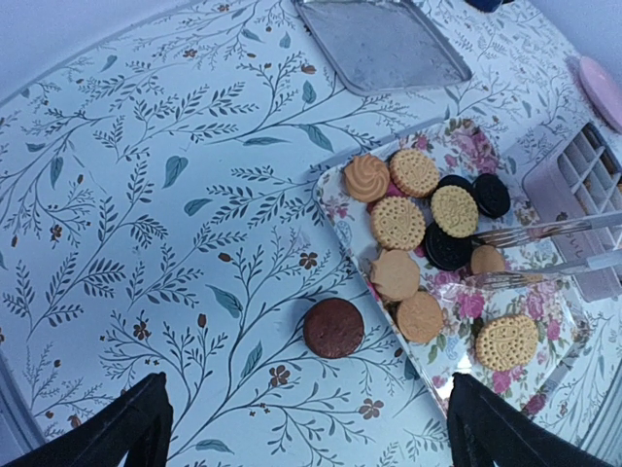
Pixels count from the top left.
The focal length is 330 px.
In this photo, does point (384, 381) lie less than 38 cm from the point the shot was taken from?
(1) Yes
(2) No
1
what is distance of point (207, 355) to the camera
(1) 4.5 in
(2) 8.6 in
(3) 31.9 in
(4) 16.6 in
2
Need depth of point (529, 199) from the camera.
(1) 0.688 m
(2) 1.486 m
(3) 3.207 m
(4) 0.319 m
4
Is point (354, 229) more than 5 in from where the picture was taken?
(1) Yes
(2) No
1
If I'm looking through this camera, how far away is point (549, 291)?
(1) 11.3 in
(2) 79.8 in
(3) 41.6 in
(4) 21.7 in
1
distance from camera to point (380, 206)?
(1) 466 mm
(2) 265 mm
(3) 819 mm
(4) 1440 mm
2
